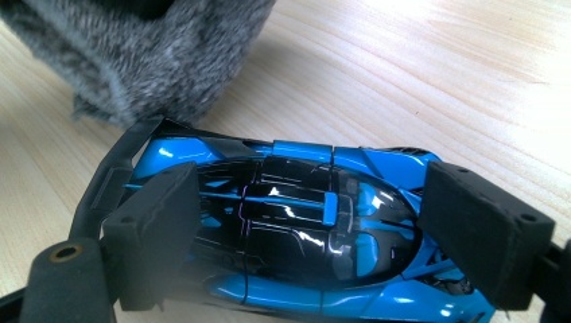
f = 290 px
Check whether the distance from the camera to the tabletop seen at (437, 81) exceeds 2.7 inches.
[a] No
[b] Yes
[b] Yes

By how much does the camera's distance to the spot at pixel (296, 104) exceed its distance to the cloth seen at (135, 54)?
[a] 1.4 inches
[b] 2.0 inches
[b] 2.0 inches

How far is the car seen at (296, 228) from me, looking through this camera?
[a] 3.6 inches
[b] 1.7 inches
[a] 3.6 inches

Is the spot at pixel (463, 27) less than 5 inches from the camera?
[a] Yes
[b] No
[b] No

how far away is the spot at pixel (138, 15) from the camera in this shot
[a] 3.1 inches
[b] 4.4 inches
[b] 4.4 inches

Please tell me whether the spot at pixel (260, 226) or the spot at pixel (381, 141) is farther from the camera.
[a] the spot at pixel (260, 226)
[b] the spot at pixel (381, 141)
[b] the spot at pixel (381, 141)

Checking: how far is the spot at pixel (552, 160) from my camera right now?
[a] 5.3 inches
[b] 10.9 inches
[a] 5.3 inches

